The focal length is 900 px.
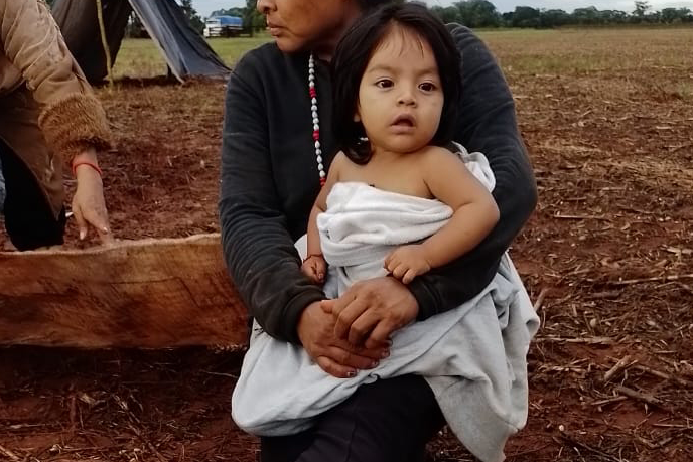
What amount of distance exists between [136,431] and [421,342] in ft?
3.29

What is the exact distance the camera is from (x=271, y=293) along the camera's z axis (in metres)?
1.69

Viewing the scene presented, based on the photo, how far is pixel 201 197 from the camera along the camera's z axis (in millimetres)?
5022

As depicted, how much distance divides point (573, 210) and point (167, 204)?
6.98 feet

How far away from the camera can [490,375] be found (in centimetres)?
166

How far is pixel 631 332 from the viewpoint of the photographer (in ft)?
9.24

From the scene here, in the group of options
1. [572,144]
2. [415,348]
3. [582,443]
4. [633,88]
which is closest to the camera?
[415,348]

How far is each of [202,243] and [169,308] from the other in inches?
9.8

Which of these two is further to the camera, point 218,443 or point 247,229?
point 218,443

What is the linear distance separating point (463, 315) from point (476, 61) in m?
0.58

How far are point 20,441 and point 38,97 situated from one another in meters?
0.92

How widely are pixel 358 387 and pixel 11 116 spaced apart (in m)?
1.85

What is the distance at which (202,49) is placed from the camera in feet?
40.2

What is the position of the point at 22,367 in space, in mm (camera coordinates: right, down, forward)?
(-936, 395, 2678)

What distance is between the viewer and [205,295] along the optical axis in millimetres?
2472

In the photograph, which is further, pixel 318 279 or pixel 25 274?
pixel 25 274

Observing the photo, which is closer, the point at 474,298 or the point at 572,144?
the point at 474,298

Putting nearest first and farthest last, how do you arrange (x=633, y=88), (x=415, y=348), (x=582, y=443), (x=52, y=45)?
1. (x=415, y=348)
2. (x=582, y=443)
3. (x=52, y=45)
4. (x=633, y=88)

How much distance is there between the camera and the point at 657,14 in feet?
187

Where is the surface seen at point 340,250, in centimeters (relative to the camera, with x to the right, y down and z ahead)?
(-1, 3, 165)

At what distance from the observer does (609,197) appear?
175 inches

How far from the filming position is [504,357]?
65.9 inches

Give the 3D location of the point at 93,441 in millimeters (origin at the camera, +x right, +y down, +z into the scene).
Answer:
(-623, 518, 2280)
